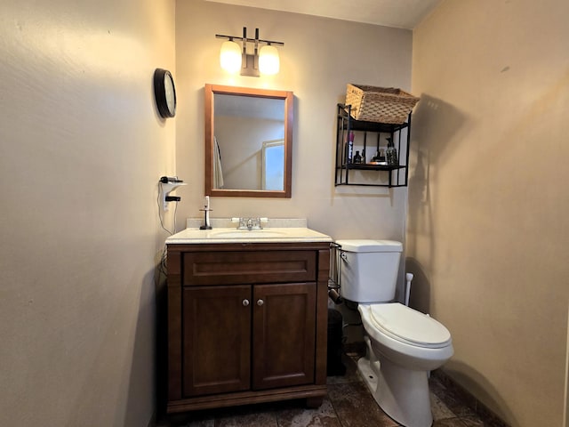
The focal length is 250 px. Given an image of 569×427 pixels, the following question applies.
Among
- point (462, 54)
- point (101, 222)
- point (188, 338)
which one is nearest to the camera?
point (101, 222)

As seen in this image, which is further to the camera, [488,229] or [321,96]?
[321,96]

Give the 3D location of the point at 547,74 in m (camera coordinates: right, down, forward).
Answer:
(1.11, -0.59, 1.06)

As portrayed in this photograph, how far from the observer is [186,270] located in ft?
3.90

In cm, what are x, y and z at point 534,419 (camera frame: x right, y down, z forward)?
(107, 88, 107)

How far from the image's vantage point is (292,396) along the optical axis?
50.6 inches

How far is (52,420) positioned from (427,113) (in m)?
2.22

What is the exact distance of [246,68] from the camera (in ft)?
5.48

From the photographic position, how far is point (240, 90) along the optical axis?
65.6 inches

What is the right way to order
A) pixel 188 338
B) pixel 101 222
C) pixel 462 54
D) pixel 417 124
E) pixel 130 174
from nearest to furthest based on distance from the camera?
pixel 101 222, pixel 130 174, pixel 188 338, pixel 462 54, pixel 417 124

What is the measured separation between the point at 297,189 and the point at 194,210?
2.37 feet

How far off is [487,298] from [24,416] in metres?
1.76

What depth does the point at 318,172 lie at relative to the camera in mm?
1814

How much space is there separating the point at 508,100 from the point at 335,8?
1206 mm

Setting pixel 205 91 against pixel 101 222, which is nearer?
pixel 101 222

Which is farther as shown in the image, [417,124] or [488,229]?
[417,124]

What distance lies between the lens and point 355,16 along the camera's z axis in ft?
5.74

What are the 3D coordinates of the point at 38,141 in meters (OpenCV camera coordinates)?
(-0.50, -0.15, 0.51)

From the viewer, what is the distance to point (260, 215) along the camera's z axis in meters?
1.76

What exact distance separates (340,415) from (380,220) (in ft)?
4.11

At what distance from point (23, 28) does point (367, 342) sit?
1.98 metres

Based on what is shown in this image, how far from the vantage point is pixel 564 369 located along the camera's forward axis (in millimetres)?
986

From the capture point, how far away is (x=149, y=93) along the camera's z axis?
1.14 metres
